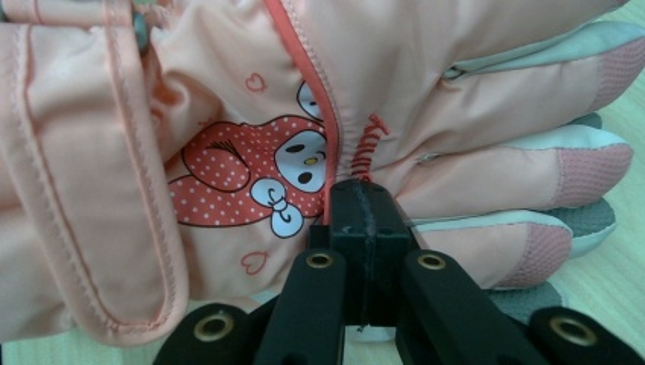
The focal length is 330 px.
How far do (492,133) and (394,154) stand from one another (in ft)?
0.091

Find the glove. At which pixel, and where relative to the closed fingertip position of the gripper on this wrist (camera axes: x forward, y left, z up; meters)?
(251, 98), offset (-0.028, 0.027, 0.028)

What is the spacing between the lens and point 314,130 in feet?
0.295

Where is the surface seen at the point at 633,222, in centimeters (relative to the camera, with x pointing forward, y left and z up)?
(12.7, -12.0, -1.6)

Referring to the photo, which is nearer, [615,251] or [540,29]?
[540,29]

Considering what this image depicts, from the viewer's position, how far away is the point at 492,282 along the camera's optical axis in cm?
9.7

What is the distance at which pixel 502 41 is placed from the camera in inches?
3.26

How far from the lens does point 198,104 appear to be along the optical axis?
0.270ft

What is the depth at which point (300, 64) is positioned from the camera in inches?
3.09

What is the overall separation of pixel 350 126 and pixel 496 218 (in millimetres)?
52

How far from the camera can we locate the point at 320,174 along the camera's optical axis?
9.7cm

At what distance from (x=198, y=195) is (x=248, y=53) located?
39 mm

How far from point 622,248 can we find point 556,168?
6.2cm

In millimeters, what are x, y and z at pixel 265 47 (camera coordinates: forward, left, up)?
(78, 13, 32)

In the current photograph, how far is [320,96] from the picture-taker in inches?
3.25

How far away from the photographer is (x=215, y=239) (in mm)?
90

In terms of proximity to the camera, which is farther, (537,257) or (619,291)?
(619,291)
